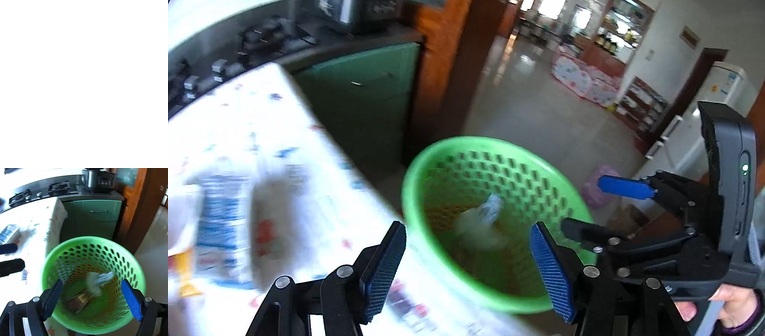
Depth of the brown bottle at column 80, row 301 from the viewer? About 32.4 cm.
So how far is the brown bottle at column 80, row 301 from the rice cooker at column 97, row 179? About 75.5 cm.
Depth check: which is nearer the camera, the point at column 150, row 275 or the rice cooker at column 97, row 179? The rice cooker at column 97, row 179.
